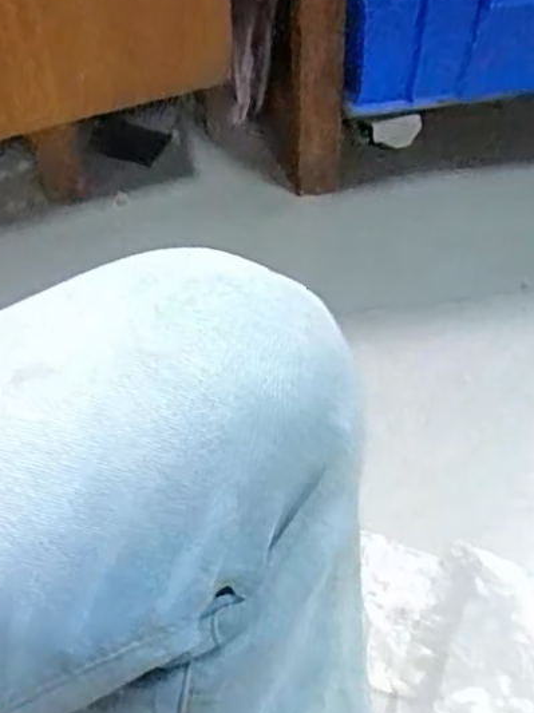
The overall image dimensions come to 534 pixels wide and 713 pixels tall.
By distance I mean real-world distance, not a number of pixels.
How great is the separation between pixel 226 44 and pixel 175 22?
0.06m

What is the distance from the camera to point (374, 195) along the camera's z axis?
1.04 meters

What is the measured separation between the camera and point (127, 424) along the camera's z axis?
25.0 centimetres

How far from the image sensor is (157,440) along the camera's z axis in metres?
0.25

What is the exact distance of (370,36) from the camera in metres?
0.84

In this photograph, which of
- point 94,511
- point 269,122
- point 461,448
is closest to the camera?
point 94,511

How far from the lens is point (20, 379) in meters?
0.26

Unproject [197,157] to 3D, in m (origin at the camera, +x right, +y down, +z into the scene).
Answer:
(-0.084, -0.236, 1.043)

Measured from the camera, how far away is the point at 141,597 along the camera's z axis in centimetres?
25.5

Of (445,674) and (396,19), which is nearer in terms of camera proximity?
(445,674)

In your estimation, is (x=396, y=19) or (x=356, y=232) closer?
(x=396, y=19)

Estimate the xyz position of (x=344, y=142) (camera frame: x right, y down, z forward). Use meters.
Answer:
(0.088, -0.246, 1.024)

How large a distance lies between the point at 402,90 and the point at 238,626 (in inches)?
28.45

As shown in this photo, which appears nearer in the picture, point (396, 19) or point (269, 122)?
point (396, 19)

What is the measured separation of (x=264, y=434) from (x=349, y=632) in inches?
6.09

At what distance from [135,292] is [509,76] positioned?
0.75m

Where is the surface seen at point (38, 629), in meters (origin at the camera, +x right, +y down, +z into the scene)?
(-0.068, 0.081, 0.253)

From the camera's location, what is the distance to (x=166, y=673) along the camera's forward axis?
0.983ft

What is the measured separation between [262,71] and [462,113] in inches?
9.38

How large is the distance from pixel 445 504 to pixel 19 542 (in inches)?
21.02

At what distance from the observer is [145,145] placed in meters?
1.05

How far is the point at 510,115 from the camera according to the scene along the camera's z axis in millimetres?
1029

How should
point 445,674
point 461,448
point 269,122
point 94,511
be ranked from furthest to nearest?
point 269,122
point 461,448
point 445,674
point 94,511
